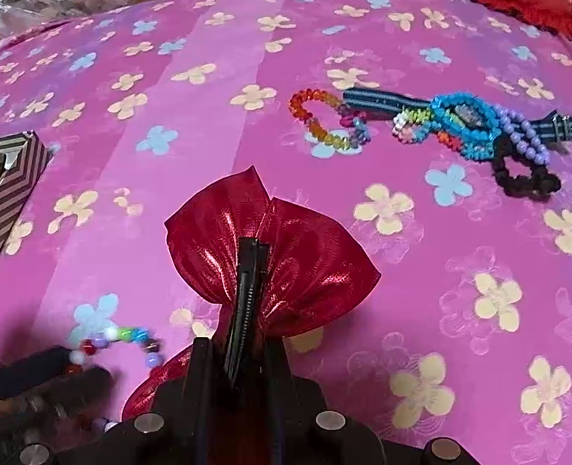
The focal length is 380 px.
Find the distance between pixel (109, 254) and the camera.
[A] 23.9 centimetres [B] 11.1 centimetres [C] 16.3 centimetres
Answer: A
If I'm looking through this camera, how far away is pixel (103, 5)?
[A] 62.0 centimetres [B] 17.6 centimetres [C] 33.0 centimetres [D] 116.3 centimetres
Answer: A
Could you tell me how far apart pixel (388, 329) and pixel (270, 341) really are?
[A] 10.7 centimetres [B] 3.2 centimetres [C] 5.9 centimetres
Answer: A
